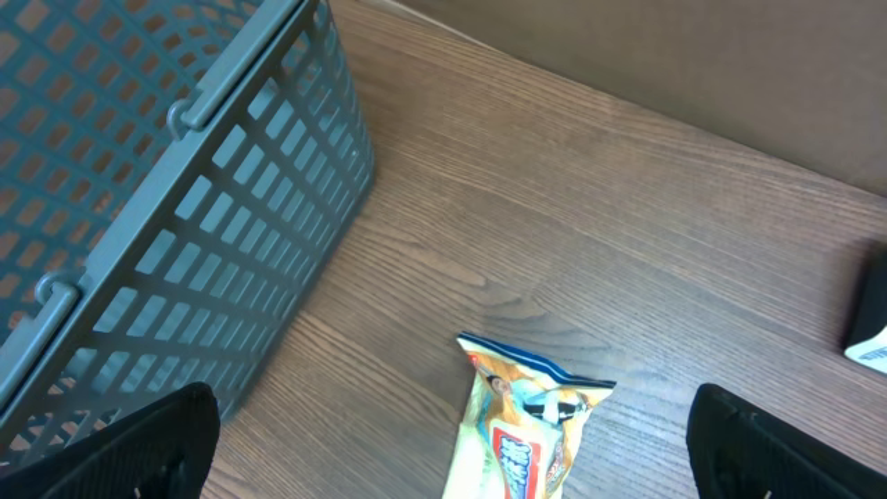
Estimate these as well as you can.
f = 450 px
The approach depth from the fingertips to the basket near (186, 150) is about 14.8 centimetres.
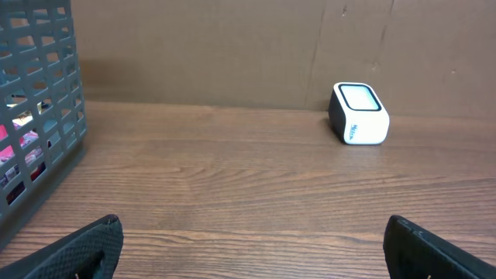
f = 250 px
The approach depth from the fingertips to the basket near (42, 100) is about 20.4 centimetres.
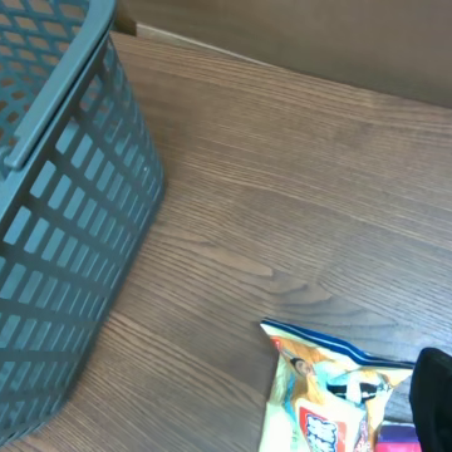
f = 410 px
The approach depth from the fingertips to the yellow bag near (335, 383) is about 17.5 centimetres.
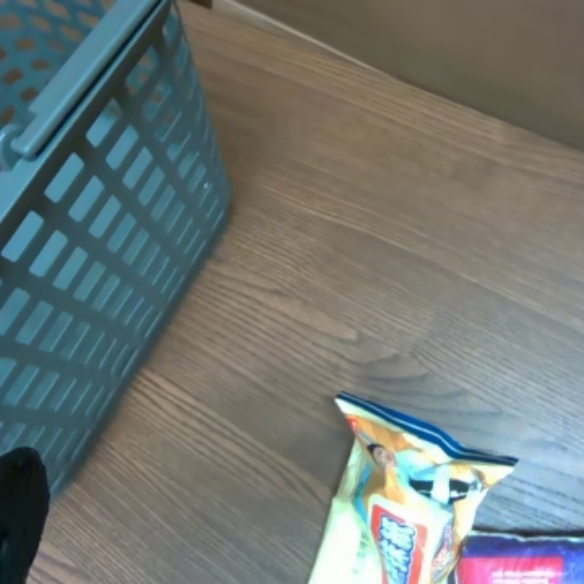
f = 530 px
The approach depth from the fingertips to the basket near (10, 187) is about 15.0 centimetres.
